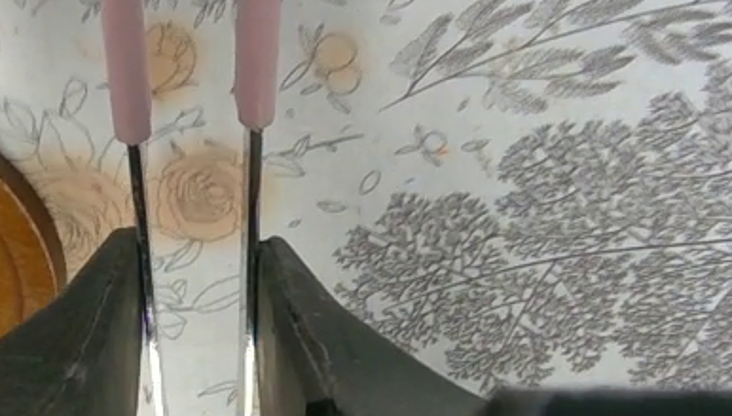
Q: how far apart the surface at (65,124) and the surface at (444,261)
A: 111 mm
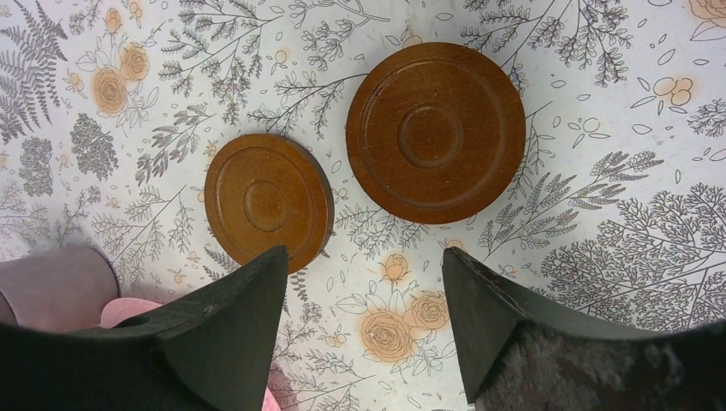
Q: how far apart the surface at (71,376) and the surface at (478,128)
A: 210 mm
